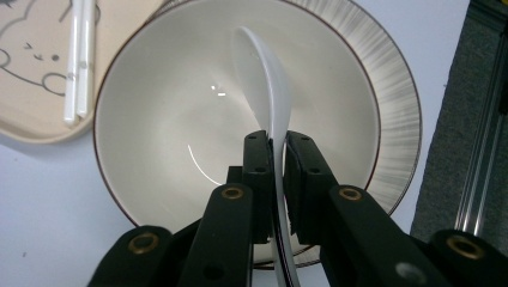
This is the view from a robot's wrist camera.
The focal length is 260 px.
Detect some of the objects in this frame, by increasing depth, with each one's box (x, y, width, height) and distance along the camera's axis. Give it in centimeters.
1. white bowl: [95, 0, 326, 232]; 15.6 cm
2. white chopstick: [64, 0, 32, 127]; 17.3 cm
3. beige tray: [0, 0, 163, 144]; 18.0 cm

